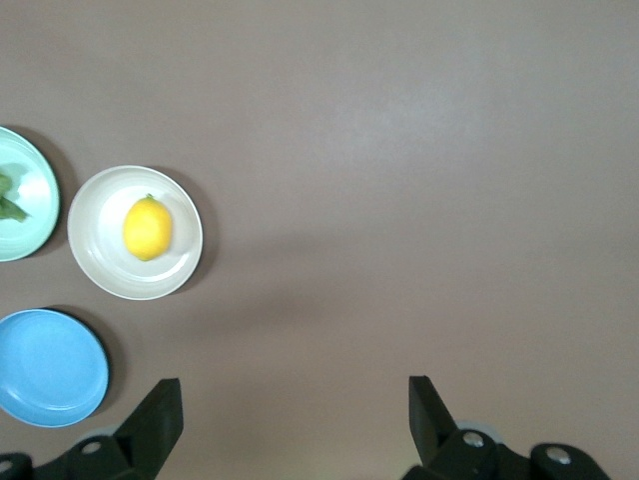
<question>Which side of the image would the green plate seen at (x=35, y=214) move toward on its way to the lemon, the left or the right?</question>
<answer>Right.</answer>
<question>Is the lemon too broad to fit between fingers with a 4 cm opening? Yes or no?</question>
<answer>Yes.</answer>
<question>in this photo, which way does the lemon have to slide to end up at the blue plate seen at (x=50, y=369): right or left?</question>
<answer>Left.</answer>
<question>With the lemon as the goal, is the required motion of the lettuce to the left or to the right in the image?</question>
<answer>Right.</answer>
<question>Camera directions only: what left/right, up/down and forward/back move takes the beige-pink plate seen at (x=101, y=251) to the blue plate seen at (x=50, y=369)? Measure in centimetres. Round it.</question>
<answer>Left: 10 cm / down: 19 cm / forward: 4 cm.</answer>
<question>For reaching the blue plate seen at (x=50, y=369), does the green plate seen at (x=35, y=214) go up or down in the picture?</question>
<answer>Down.</answer>
